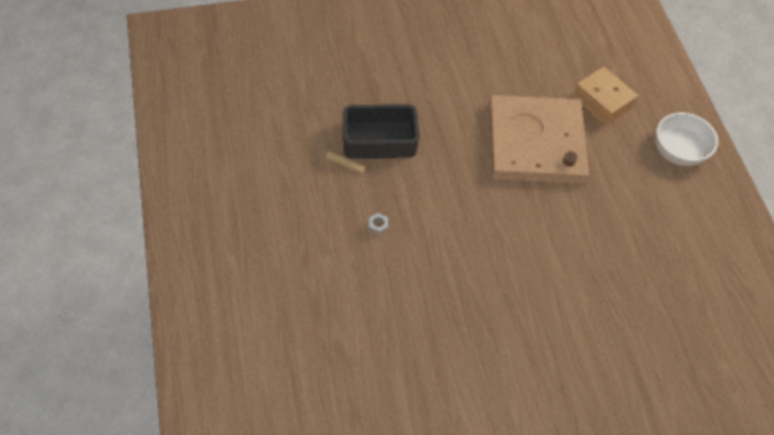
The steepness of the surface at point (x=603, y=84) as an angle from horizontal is 1 deg.
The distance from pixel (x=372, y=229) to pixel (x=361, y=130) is 0.177 meters.
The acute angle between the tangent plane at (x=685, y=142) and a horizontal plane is 0 deg.
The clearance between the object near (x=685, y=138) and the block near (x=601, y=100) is 0.051 meters.
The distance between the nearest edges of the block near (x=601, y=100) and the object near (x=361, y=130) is 0.252 meters.
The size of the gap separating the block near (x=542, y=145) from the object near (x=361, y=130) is 0.109 meters.
